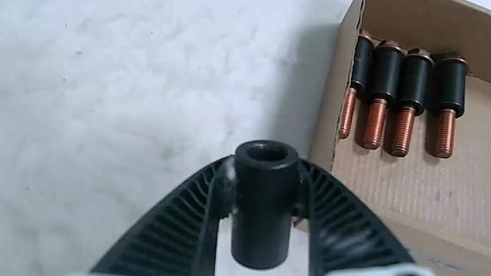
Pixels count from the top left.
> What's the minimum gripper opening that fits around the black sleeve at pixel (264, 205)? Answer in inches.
0.8 inches
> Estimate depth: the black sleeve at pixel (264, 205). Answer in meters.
0.123 meters
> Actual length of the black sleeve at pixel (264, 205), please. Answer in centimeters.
4.4 centimeters
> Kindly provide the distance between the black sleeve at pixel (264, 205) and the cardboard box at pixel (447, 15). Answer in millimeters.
176 millimeters
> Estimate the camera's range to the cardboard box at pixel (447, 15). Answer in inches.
9.2 inches
